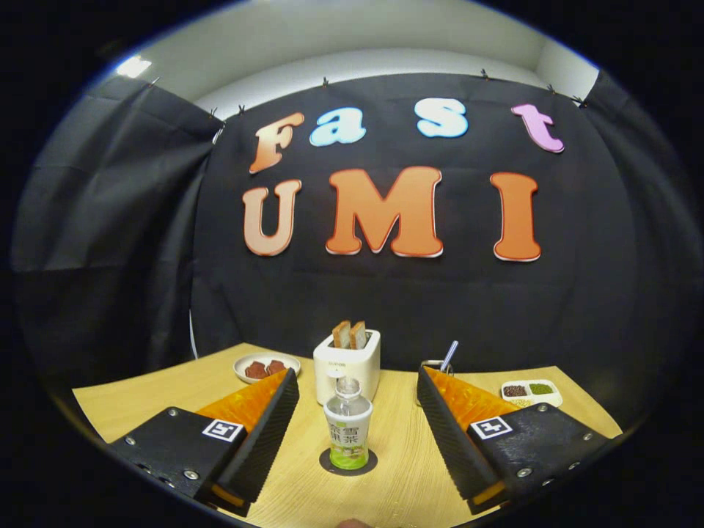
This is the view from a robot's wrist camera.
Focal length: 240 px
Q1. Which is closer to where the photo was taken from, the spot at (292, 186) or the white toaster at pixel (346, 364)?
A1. The white toaster at pixel (346, 364).

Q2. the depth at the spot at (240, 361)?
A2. 55.4 cm.

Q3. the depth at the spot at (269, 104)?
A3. 98.7 cm.

